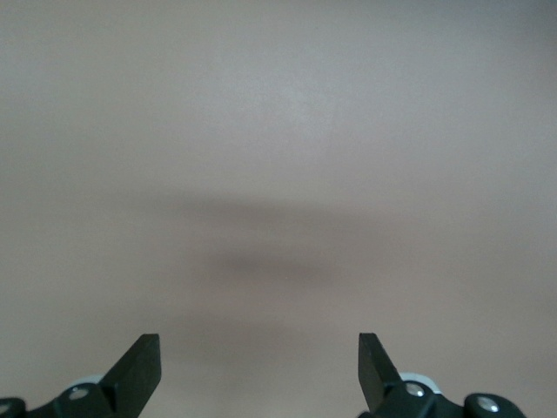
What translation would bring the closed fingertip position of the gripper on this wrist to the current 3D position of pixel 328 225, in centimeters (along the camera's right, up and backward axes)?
(8.6, 4.1, -37.5)

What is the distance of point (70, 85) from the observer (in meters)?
0.49

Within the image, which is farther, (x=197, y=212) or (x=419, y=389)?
(x=197, y=212)

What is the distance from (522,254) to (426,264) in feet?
0.52

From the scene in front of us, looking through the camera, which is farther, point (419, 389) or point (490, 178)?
point (490, 178)

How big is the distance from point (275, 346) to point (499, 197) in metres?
0.44

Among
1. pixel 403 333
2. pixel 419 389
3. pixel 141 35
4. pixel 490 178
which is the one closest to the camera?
pixel 419 389

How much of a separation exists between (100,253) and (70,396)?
19.59 inches

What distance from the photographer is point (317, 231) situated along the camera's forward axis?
54.1 cm

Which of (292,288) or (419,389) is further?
(292,288)

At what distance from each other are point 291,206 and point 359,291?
0.18 meters

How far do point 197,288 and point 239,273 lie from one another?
0.08m

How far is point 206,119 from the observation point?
506mm

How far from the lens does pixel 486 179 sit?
52.7cm

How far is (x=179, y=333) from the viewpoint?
0.57 m

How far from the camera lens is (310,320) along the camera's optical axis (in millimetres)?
570

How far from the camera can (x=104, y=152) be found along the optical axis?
1.688 feet

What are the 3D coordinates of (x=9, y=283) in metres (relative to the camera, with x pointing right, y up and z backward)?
(-0.450, -0.117, -0.553)

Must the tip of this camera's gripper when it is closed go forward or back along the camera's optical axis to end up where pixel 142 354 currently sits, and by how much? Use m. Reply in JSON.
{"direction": "back", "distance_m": 0.032}

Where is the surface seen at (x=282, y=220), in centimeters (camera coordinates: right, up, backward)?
(0.2, -1.3, -53.7)

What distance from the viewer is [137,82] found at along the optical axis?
1.625ft

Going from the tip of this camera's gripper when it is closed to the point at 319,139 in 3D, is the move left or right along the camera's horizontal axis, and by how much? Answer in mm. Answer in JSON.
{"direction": "right", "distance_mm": 69}

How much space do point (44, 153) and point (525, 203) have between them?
0.76 meters

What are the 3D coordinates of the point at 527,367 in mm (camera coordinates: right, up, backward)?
(436, -274, -591)

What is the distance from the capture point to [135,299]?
0.56m

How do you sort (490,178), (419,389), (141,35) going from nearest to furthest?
(419,389)
(141,35)
(490,178)

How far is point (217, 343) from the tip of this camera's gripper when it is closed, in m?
0.46
